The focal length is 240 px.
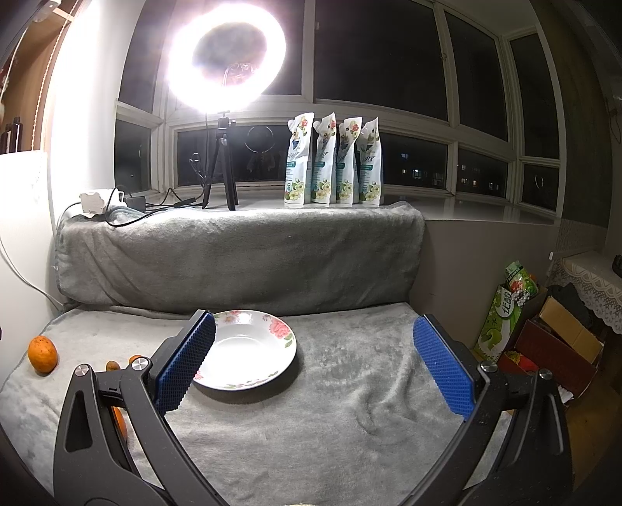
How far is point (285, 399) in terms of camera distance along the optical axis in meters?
0.255

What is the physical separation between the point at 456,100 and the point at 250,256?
1.510 meters

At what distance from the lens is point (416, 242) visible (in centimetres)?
43.9

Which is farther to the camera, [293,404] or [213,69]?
[213,69]

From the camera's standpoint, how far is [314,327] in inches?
16.01

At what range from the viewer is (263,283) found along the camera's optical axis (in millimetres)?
412

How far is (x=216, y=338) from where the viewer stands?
0.351 metres

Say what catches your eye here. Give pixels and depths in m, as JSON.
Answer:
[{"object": "green bag", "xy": [505, 307], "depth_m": 0.503}, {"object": "plate", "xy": [249, 352], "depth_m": 0.334}]

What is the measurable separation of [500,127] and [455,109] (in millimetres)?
482

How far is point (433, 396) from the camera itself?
0.777 ft

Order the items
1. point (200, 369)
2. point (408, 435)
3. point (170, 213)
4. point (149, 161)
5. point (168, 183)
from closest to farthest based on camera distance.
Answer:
point (408, 435)
point (200, 369)
point (170, 213)
point (149, 161)
point (168, 183)

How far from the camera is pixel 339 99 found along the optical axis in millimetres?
1046

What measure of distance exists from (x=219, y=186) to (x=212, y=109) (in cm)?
75.2

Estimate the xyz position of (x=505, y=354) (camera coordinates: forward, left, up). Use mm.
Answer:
(478, -565, -319)

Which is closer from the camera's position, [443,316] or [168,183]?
[443,316]

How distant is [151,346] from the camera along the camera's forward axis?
12.37 inches

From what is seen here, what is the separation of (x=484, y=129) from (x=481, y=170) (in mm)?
300

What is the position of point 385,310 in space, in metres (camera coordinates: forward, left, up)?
(0.448, -0.144, -0.128)
